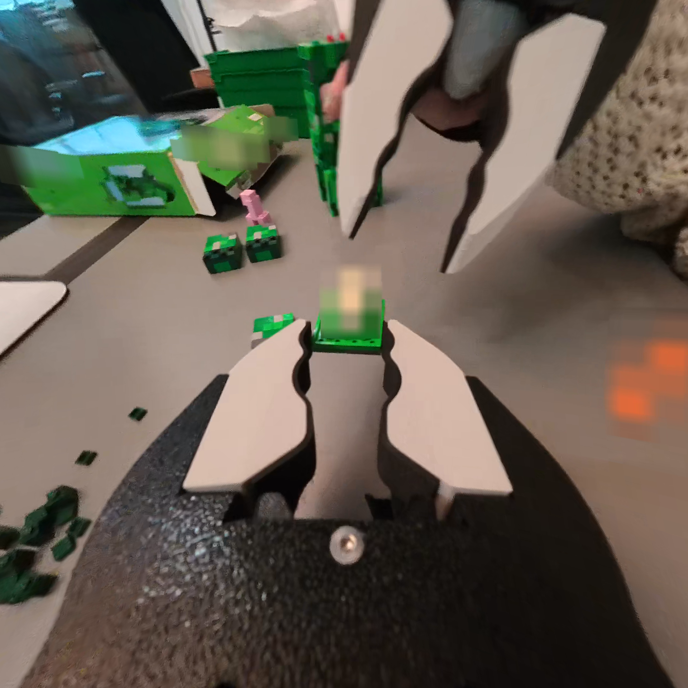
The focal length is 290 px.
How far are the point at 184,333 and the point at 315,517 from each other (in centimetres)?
18.2

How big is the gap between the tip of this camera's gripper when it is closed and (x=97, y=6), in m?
1.494

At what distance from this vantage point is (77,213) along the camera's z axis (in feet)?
1.385

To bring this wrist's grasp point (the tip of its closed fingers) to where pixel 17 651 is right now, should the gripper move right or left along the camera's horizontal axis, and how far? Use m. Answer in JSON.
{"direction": "left", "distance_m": 0.140}

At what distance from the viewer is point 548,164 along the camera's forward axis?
0.363 ft

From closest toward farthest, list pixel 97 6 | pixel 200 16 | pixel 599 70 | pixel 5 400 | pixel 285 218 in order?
pixel 599 70
pixel 5 400
pixel 285 218
pixel 97 6
pixel 200 16

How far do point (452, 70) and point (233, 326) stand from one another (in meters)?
0.212

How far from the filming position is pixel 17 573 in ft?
0.446

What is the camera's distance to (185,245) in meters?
0.342

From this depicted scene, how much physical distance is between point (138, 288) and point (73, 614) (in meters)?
0.313

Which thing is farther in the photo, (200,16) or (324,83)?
(200,16)

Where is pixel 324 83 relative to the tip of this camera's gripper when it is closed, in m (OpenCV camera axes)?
(-0.019, -0.234, 0.126)

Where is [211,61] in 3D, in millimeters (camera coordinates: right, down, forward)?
(-246, -524, 535)

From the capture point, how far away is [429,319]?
0.228m

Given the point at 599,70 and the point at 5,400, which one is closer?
the point at 599,70

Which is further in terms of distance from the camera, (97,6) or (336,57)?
(97,6)

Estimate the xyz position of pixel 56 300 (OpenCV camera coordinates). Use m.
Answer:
(-0.284, -0.043, 0.285)

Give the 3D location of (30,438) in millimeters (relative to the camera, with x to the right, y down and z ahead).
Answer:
(-207, 62, 191)

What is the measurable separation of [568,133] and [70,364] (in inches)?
13.43

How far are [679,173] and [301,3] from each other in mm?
523

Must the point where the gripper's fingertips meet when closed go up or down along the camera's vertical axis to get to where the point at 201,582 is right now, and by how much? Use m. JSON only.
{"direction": "down", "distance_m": 0.046}

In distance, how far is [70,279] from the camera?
0.316 m

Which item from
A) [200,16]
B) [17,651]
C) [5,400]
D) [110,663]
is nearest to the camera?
[110,663]

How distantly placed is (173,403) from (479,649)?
0.209 m

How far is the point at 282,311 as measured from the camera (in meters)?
0.250

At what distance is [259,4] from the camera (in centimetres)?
43.4

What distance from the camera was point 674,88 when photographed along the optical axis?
0.155 meters
